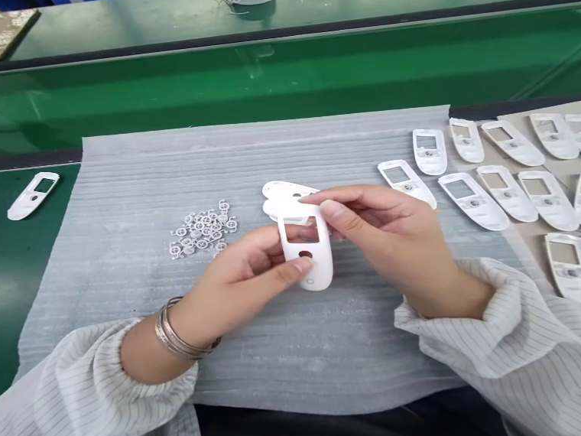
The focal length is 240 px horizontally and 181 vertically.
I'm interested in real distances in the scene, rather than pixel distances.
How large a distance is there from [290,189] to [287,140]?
108mm

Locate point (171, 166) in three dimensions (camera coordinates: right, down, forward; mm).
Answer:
(-164, -94, 306)

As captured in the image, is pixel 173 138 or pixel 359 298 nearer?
pixel 359 298

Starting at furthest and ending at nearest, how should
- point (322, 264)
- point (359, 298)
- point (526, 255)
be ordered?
point (526, 255)
point (359, 298)
point (322, 264)

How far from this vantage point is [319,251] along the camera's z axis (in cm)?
18.4

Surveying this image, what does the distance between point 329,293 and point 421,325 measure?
0.081 m

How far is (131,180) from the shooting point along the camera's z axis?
0.966 ft

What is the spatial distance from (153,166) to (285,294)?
0.903 feet

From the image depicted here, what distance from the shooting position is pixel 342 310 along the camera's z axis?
240 mm

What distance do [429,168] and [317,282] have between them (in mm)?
244

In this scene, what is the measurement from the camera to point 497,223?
29.3 centimetres

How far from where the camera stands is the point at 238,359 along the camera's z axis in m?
0.232

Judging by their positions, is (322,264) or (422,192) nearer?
(322,264)

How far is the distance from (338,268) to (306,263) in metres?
0.087

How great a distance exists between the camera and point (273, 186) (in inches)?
11.47

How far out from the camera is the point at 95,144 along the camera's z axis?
0.299m

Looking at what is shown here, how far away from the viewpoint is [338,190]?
6.87 inches

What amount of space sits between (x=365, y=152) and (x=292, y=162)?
0.099 meters

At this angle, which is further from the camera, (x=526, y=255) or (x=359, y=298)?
(x=526, y=255)

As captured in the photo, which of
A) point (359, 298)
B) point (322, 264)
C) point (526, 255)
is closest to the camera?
point (322, 264)

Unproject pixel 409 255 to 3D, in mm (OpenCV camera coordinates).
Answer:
(75, 31, 168)

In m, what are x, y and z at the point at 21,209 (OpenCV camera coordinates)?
(-0.357, -0.013, 0.270)

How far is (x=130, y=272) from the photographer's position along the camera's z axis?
0.841 feet
